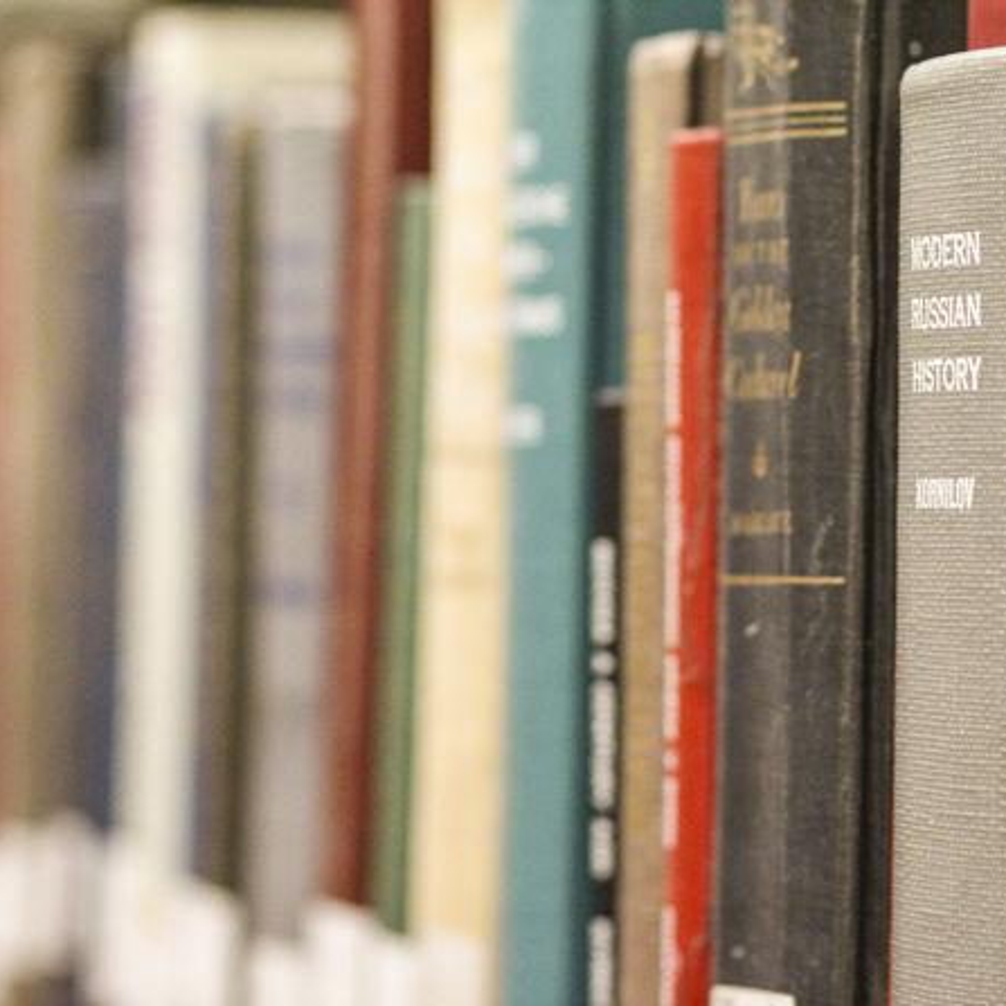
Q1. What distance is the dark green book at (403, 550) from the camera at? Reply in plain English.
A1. The distance from the camera to the dark green book at (403, 550) comes out to 84.8 centimetres.

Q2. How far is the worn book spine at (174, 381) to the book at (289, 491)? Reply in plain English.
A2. The 3D distance between the worn book spine at (174, 381) and the book at (289, 491) comes to 6.8 centimetres.

